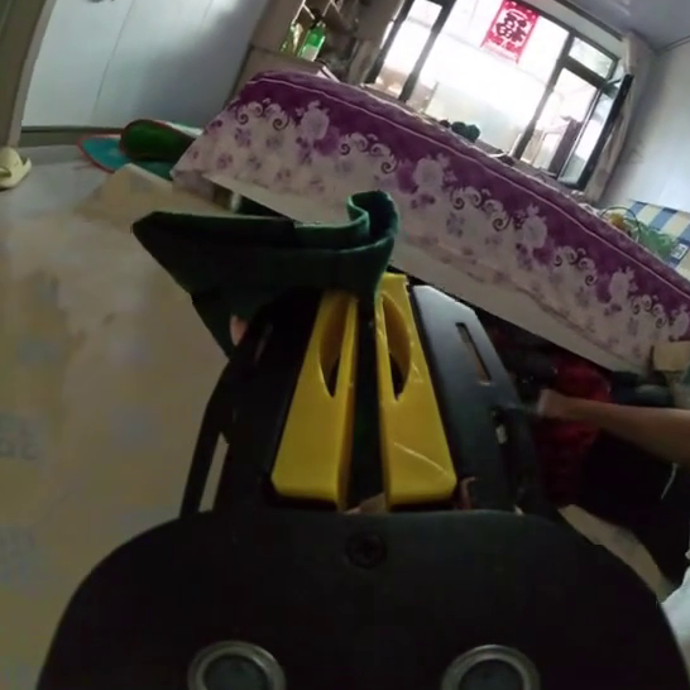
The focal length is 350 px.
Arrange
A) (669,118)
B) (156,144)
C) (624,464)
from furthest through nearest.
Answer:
(669,118) → (156,144) → (624,464)

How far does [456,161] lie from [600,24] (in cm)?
463.3

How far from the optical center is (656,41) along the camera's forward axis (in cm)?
213.3

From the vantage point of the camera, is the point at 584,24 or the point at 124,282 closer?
the point at 124,282

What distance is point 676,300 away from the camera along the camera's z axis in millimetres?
1005

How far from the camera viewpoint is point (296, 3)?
7.021 feet

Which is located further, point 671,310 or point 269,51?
point 269,51

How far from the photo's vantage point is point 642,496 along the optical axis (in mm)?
762

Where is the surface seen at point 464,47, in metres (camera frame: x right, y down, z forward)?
(1.473, -3.725, 3.253)

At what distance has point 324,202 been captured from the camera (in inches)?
42.92

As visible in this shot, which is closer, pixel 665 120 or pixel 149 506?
pixel 149 506

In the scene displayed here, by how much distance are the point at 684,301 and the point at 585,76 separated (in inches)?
169.76

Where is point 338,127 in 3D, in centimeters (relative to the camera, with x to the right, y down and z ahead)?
(-3.5, -68.7, 98.7)

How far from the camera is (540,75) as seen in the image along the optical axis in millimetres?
3208

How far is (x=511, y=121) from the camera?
3.584 m

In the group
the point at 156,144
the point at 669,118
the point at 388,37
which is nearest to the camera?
the point at 156,144

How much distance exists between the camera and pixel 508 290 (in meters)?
1.099

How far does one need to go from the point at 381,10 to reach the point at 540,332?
174.33 inches

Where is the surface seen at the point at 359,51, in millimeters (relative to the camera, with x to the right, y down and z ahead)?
(98, -3553, 3347)

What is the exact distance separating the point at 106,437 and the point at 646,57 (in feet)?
19.195

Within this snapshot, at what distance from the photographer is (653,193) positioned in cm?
245.3

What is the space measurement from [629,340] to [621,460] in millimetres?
533

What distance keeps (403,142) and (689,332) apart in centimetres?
140.9
